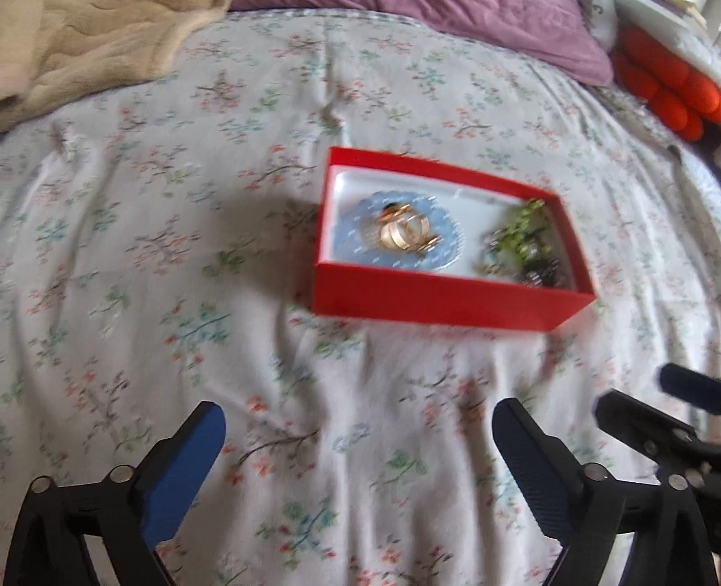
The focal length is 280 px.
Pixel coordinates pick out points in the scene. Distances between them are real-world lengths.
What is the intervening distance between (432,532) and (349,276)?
169 millimetres

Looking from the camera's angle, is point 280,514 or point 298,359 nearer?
point 280,514

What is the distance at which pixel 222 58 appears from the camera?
0.293m

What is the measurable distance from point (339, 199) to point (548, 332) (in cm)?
19.6

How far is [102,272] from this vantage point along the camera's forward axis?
0.199 meters

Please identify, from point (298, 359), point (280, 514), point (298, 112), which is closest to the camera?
point (280, 514)

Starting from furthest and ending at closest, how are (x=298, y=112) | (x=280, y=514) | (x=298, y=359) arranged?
(x=298, y=112) → (x=298, y=359) → (x=280, y=514)

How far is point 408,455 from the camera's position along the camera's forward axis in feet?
0.609

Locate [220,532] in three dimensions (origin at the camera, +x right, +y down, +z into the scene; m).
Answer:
(-0.082, 0.135, 0.143)

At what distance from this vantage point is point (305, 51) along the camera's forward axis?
1.011 feet

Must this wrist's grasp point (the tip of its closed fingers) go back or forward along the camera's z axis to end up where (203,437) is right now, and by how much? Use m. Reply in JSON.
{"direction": "back", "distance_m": 0.042}

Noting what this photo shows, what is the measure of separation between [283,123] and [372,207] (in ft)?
0.524

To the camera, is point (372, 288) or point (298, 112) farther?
point (298, 112)

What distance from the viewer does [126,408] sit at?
16.4 cm

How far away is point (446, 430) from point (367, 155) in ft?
0.636

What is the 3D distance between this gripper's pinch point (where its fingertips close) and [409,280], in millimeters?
74

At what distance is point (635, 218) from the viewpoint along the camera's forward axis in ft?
1.090

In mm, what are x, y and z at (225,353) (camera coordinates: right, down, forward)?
(-85, 32, 192)

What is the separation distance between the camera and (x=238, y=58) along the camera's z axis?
11.63 inches

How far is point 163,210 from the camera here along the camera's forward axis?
227mm

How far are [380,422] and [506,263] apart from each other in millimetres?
139

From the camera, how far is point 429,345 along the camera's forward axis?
0.218m

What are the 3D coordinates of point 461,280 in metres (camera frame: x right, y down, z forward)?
(0.057, -0.013, 0.178)

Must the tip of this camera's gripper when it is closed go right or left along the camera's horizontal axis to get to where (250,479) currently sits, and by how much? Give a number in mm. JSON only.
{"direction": "left", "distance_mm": 64}

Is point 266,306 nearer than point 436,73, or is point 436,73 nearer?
point 266,306

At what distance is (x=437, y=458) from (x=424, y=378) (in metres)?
0.054

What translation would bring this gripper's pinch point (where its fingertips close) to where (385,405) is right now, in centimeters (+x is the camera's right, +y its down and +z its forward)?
(1.6, 3.0, 6.8)
